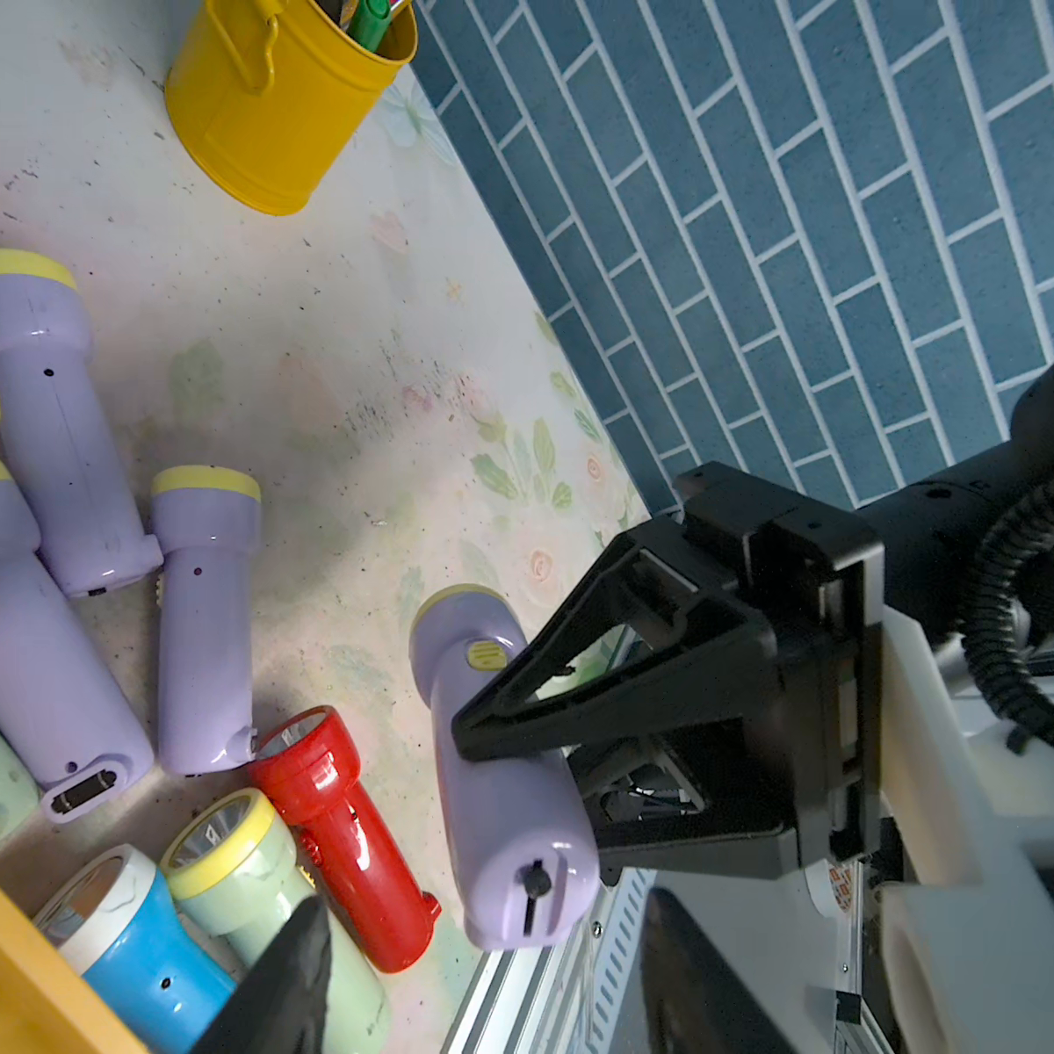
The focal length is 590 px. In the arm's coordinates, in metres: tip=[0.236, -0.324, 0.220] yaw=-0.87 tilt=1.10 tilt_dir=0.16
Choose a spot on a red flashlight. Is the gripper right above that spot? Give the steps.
Red flashlight: at (303, 770)
Spot straight below the gripper: (137, 865)
Offset right in the image ≈ 0.059 m
Offset up in the image ≈ 0.033 m
Image right, in the arm's axes = (cos(yaw), sin(yaw)) = (cos(-0.87), sin(-0.87)) = (0.645, -0.764)
Image up, in the arm's axes = (-sin(yaw), cos(yaw)) = (0.764, 0.645)
Move = offset right × image right + offset up × image up = 0.059 × (0.645, -0.764) + 0.033 × (0.764, 0.645) = (0.063, -0.024) m
Goal = tip + move = (0.236, -0.324) + (0.063, -0.024) = (0.299, -0.348) m
Distance to move = √(0.063² + (-0.024)²) = 0.067 m
Lined up (within 0.02 m)? 0.067 ≥ 0.02, so no
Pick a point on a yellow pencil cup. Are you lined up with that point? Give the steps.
Yellow pencil cup: at (273, 85)
Spot straight below the gripper: (137, 865)
Offset right in the image ≈ -0.018 m, after correcting for the viewing angle (in raw pixels, the point is right of the landing spot)
Offset up in the image ≈ 0.332 m
Image right, in the arm's axes = (cos(yaw), sin(yaw)) = (cos(-0.87), sin(-0.87)) = (0.645, -0.764)
Image up, in the arm's axes = (-sin(yaw), cos(yaw)) = (0.764, 0.645)
Move = offset right × image right + offset up × image up = -0.018 × (0.645, -0.764) + 0.332 × (0.764, 0.645) = (0.242, 0.228) m
Goal = tip + move = (0.236, -0.324) + (0.242, 0.228) = (0.478, -0.096) m
Distance to move = √(0.242² + 0.228²) = 0.332 m
Lined up (within 0.02 m)? 0.332 ≥ 0.02, so no
